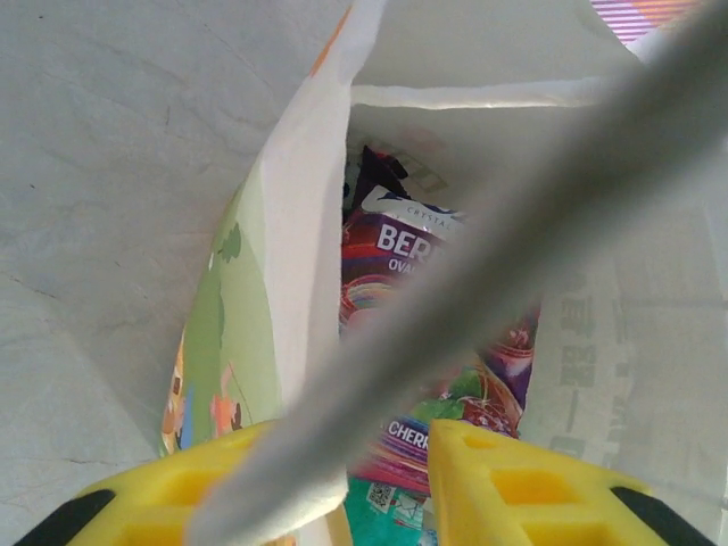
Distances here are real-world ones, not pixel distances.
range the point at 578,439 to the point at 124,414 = 26.6 cm.
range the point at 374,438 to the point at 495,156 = 13.4 cm.
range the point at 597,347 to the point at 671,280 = 4.6 cm.
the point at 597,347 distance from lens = 21.4 cm.
